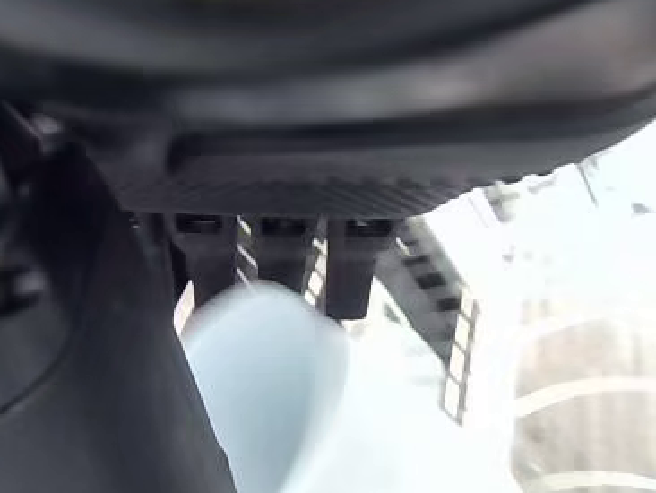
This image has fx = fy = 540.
Checking point [106, 253] against point [362, 431], the one with less depth is point [106, 253].
The distance separating point [106, 253] and point [201, 413] is roughly 0.03 m.
From where the picture was taken, point [65, 178] is about 0.05 m away.
Looking at point [371, 153] and point [431, 458], what sits nearer the lens is point [371, 153].
